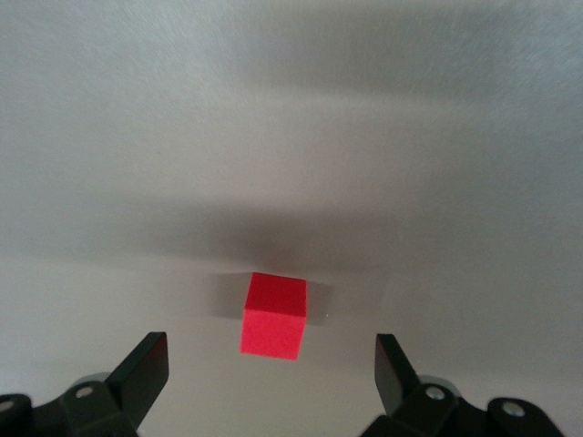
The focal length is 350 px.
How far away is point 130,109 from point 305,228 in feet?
0.36

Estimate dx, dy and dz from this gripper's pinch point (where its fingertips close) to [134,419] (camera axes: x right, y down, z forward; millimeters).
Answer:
(-45, 6, -43)

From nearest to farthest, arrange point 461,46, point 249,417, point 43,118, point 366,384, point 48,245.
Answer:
point 461,46
point 43,118
point 48,245
point 366,384
point 249,417

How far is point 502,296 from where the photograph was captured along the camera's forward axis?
0.718 feet

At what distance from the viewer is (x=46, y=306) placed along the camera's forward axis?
0.786ft

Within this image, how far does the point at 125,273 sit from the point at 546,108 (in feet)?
0.83

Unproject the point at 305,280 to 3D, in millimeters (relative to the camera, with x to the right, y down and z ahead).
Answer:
(7, 36, 221)

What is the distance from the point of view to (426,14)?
6.04 inches

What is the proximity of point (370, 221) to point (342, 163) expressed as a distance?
0.125ft

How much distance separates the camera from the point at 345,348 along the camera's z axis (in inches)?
9.64

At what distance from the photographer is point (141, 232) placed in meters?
0.21

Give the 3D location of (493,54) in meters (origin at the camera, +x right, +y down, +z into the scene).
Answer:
(0.090, -0.077, 0.159)

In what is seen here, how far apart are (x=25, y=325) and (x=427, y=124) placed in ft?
0.97

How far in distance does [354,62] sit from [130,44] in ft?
0.34

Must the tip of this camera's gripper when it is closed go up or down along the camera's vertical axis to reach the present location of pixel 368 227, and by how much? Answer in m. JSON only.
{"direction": "up", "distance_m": 0.060}

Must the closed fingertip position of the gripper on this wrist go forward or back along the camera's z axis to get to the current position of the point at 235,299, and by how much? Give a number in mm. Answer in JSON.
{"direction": "forward", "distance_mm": 66}

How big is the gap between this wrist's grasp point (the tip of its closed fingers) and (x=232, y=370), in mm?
112

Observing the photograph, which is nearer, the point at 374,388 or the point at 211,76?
the point at 211,76

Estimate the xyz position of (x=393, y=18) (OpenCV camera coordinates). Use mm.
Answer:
(44, -90, 155)

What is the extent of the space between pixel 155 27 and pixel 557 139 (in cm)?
20.2

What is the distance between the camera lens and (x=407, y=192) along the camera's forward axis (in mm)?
192

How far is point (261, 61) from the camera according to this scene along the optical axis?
0.17 meters

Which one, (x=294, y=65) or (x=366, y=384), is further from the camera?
(x=366, y=384)

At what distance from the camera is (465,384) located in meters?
0.26

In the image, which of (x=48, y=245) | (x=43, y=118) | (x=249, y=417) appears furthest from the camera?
(x=249, y=417)

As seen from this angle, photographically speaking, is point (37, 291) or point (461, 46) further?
point (37, 291)

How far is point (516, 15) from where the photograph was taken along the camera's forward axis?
0.498ft
